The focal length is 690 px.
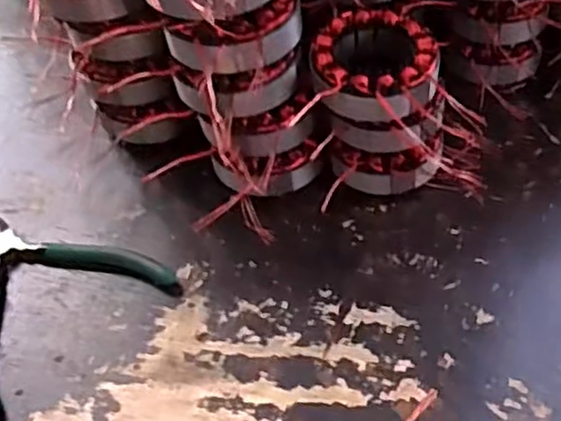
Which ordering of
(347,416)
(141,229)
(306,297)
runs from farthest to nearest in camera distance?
1. (141,229)
2. (306,297)
3. (347,416)

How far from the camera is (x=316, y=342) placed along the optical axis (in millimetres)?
450

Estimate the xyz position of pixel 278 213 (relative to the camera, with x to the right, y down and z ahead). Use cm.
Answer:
(0.1, 0.2, 52.1)

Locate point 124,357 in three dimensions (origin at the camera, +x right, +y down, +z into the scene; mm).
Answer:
(-96, 93, 463)

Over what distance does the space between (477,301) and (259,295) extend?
14.7cm

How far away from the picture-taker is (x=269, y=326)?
1.515 ft

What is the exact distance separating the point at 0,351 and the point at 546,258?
366 millimetres

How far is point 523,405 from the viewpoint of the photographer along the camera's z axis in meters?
0.40

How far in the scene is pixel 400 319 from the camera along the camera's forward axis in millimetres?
451

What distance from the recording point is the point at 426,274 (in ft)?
1.54

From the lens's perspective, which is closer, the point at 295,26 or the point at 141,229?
the point at 295,26

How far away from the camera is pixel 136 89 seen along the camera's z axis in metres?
0.54

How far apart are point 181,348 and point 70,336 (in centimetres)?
7.4

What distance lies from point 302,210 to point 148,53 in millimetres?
161

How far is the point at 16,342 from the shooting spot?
0.48 m

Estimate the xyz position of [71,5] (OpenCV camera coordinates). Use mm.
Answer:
(-135, -135, 480)

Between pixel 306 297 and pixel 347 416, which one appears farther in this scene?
pixel 306 297

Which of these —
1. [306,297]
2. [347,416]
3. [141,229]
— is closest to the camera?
[347,416]

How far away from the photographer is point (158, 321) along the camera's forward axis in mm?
476

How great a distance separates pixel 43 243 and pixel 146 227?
7.0 cm

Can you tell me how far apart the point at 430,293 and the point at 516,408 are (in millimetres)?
95

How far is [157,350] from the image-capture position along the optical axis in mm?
463
